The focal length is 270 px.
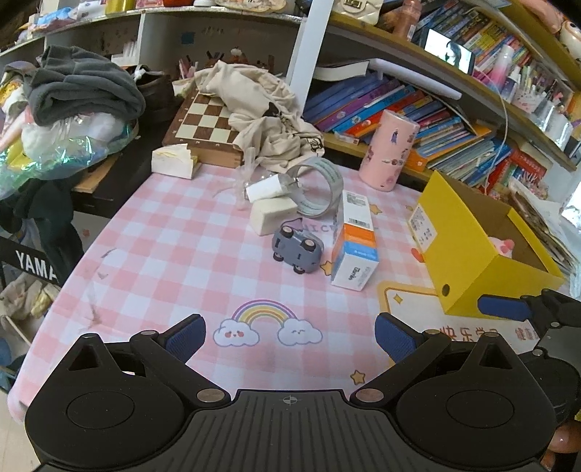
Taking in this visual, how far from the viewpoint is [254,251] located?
1.087 feet

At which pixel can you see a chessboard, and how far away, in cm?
(207, 123), 43.8 cm

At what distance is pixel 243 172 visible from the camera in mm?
400

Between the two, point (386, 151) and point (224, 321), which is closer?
point (224, 321)

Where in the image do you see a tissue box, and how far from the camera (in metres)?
(174, 161), 0.394 metres

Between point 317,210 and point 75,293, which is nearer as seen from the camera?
point 75,293

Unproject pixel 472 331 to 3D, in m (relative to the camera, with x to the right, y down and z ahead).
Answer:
(0.262, 0.116, 0.316)

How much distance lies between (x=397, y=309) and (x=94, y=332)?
33.9 centimetres

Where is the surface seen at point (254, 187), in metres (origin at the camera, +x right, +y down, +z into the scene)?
(-0.049, -0.084, 0.353)

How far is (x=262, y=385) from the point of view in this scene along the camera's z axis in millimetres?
215

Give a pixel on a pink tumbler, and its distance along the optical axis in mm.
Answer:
[388, 149], 491 mm

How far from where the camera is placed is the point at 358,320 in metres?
0.29

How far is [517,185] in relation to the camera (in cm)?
60.9

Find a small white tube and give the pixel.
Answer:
(264, 188)

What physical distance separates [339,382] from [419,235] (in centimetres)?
30.5

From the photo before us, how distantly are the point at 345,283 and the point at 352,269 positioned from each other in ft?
0.08

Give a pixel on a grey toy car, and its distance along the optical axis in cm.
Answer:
[298, 249], 30.7 cm

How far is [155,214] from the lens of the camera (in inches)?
13.24

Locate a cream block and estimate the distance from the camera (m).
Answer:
(272,214), 0.336 m

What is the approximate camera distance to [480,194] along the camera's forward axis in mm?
425

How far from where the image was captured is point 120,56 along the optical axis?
504mm

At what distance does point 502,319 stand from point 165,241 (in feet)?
1.74

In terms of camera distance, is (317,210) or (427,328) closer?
(427,328)
